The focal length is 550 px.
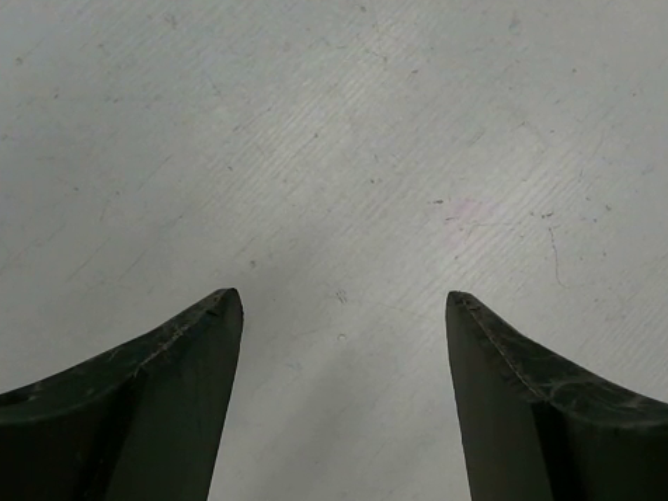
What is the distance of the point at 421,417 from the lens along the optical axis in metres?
0.276

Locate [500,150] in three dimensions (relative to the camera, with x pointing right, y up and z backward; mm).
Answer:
(83, 50, -271)

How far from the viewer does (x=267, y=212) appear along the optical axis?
0.868ft

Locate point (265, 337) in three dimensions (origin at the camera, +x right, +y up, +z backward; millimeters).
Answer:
(-32, -42, -268)

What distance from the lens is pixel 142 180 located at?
0.260 m

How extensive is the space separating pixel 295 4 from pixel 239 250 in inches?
4.71

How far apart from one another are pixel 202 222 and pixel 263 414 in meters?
0.097

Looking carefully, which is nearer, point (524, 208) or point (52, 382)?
point (52, 382)

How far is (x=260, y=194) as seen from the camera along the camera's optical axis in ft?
0.866

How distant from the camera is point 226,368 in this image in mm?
137

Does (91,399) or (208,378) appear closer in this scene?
(91,399)

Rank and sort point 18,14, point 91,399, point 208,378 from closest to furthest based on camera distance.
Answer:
1. point 91,399
2. point 208,378
3. point 18,14

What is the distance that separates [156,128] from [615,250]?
0.236 m

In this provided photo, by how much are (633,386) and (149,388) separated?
27.5 cm

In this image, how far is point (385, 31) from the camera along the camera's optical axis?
264mm

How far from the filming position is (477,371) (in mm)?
105

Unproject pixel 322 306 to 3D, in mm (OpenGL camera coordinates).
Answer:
(-6, -27, -269)

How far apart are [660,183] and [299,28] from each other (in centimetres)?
20.1

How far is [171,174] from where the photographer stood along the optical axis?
26.0cm

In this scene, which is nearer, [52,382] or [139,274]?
[52,382]

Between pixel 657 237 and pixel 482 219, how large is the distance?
9.7cm

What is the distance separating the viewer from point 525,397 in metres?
0.076

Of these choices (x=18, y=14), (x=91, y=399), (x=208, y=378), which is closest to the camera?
(x=91, y=399)
